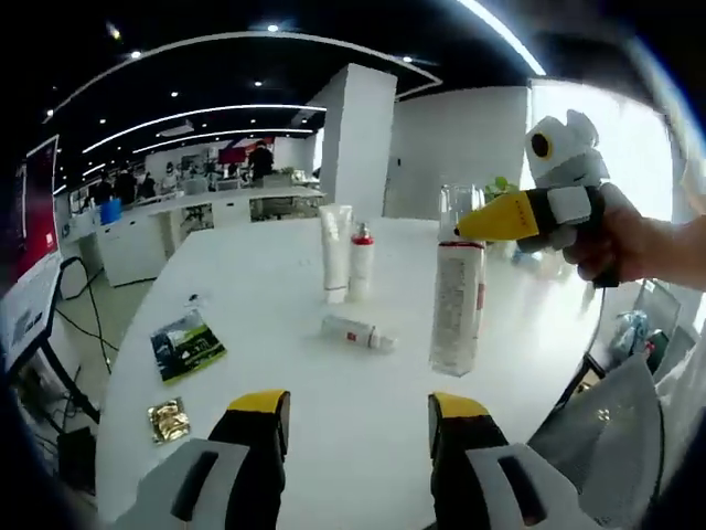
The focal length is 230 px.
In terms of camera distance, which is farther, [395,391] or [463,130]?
[463,130]

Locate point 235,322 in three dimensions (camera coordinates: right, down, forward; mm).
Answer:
(-227, 62, 372)

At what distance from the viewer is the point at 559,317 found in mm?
490

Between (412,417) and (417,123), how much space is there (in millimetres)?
3721

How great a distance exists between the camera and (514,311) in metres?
0.498

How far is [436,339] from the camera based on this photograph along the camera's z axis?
0.456ft

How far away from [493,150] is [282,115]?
4734 millimetres

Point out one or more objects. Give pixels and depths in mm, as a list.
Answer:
- white tube (334, 252): 404 mm
- white bottle (456, 289): 131 mm
- pillar (355, 138): 2346 mm
- red-collared bottle (361, 261): 434 mm
- green booklet (185, 345): 297 mm
- small tube (355, 331): 352 mm

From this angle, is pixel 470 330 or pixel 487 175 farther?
pixel 487 175

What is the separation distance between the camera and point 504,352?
360 millimetres

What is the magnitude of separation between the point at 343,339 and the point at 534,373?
1.136ft

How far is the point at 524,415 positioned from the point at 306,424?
298 millimetres

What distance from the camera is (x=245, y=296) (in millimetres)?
451

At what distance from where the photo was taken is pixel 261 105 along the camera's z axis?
3265mm

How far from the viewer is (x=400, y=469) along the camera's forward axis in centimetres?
18.7

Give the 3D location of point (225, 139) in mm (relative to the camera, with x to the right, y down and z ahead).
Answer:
(-3264, -3567, 4030)

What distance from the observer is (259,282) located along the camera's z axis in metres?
0.508

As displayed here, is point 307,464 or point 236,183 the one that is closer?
point 307,464
